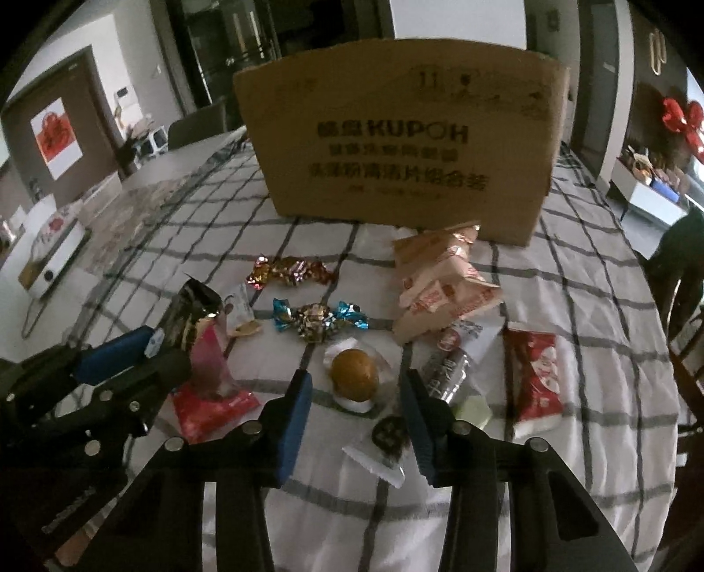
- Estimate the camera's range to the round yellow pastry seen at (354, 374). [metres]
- That's 0.136 m.
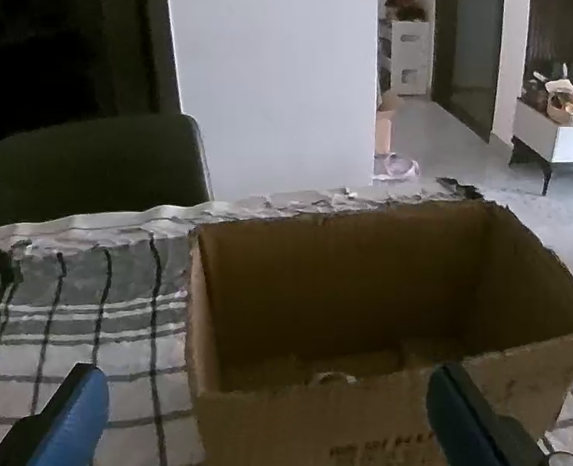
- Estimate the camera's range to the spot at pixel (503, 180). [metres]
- That's 2.289 m.
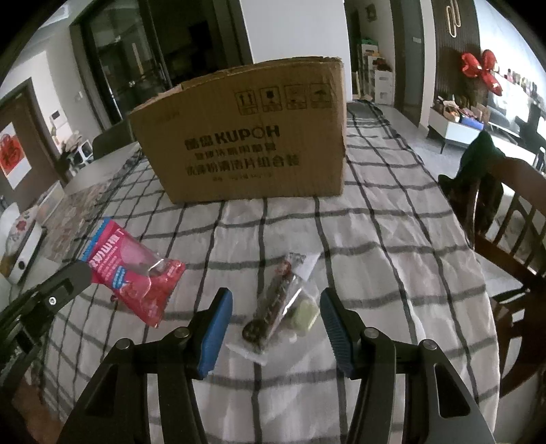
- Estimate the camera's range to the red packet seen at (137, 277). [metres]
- That's 0.117 m.
